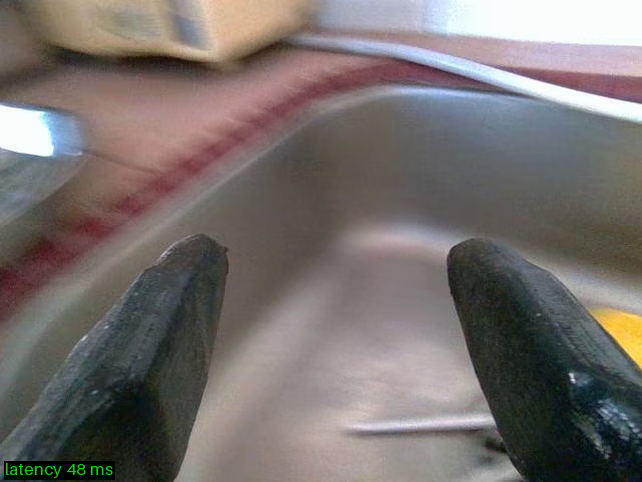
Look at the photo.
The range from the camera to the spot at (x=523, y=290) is 7 centimetres.
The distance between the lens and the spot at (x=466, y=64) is 26 centimetres.
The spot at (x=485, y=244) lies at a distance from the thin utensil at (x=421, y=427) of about 20 centimetres.
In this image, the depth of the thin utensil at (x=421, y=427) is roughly 24 centimetres.
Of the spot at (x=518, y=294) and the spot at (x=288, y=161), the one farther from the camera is the spot at (x=288, y=161).
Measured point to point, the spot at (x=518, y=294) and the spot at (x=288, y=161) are 23 centimetres apart.
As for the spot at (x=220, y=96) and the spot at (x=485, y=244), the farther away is the spot at (x=220, y=96).
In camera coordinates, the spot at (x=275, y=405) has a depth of 27 centimetres.
